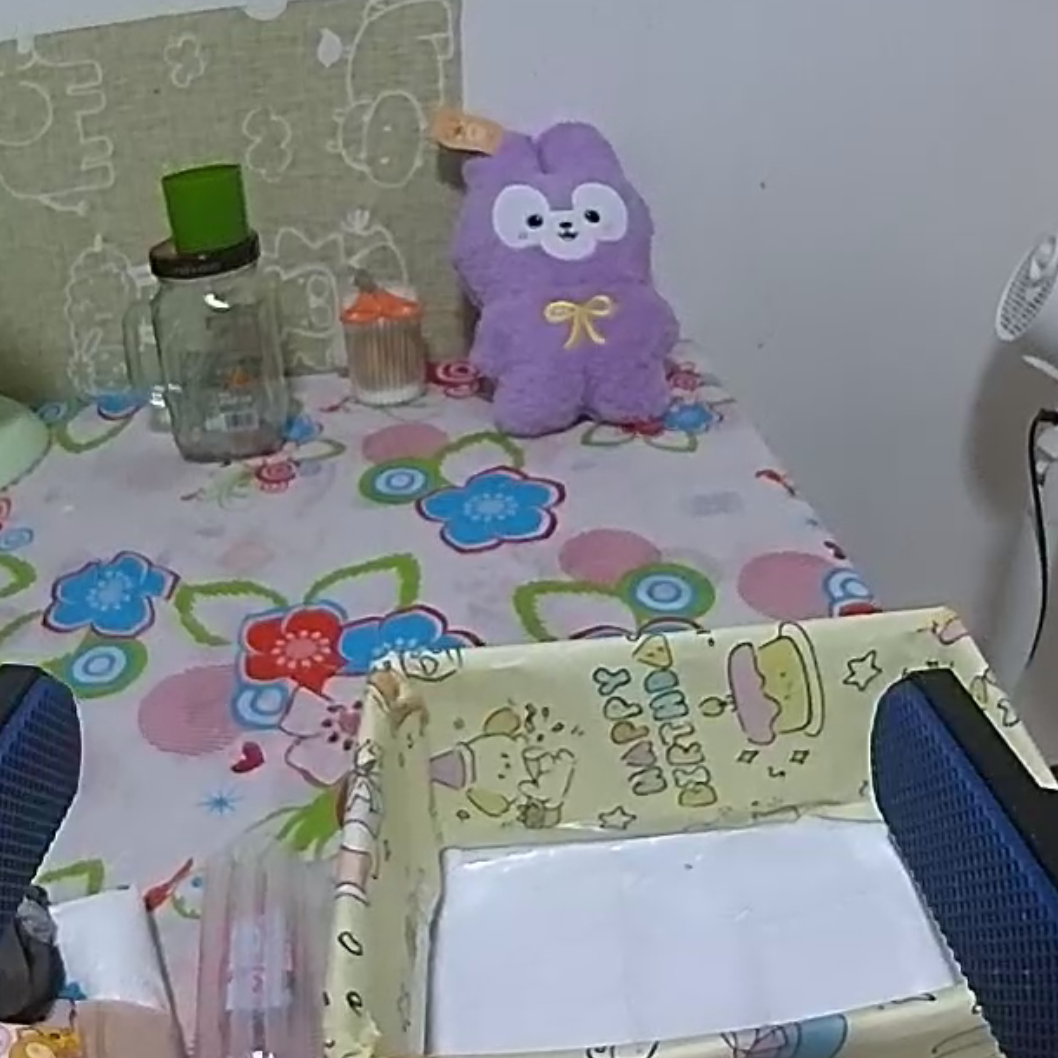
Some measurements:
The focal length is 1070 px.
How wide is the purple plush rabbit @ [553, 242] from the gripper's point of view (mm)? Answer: Maybe 119 mm.
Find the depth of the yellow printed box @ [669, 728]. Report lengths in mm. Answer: The depth is 336 mm.
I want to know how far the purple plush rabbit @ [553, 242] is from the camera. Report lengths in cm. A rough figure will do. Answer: It's roughly 69 cm from the lens.
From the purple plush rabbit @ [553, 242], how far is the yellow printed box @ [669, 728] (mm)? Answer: 415 mm or so.
